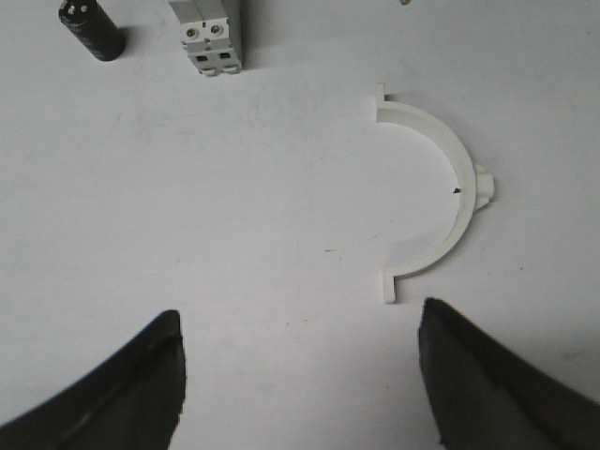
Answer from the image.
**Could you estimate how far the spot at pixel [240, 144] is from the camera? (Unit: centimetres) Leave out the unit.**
35.0

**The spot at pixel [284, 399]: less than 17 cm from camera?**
No

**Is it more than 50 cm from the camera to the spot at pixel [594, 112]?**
No

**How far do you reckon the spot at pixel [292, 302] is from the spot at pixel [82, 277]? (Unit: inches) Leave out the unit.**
6.1

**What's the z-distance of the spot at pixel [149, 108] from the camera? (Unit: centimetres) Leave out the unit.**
36.9

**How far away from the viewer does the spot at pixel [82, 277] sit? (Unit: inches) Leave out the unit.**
13.3

